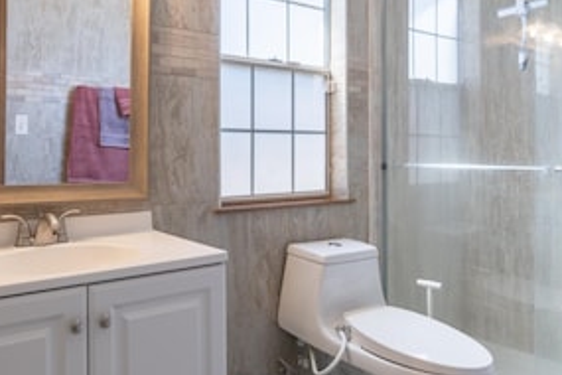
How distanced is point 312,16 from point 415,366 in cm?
151

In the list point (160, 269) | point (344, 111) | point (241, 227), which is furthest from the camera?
point (344, 111)

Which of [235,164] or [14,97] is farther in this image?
[235,164]

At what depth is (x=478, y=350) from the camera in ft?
5.75

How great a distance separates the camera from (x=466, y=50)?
238 centimetres

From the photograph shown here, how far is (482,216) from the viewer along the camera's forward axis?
7.90 feet

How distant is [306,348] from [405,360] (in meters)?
0.57

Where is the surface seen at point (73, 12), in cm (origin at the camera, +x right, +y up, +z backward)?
(-67, 56, -140)

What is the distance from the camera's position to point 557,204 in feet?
7.30

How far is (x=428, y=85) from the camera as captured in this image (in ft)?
7.89

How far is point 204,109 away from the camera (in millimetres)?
1753

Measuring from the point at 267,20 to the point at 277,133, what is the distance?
0.49m

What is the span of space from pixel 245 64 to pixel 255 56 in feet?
0.24

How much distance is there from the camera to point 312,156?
225 centimetres

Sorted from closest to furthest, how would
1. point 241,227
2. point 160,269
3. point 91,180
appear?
1. point 160,269
2. point 91,180
3. point 241,227

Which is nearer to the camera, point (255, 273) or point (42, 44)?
point (42, 44)

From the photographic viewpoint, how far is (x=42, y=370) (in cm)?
101

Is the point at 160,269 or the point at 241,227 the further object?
the point at 241,227

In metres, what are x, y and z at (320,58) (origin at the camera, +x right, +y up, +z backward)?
(0.16, 0.62, -2.26)

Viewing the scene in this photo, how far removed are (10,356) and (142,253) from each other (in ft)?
1.41

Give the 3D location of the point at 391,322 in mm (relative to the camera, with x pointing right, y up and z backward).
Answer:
(381, -490, -1916)

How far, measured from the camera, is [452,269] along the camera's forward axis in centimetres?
244

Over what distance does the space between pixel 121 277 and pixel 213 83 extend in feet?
2.96
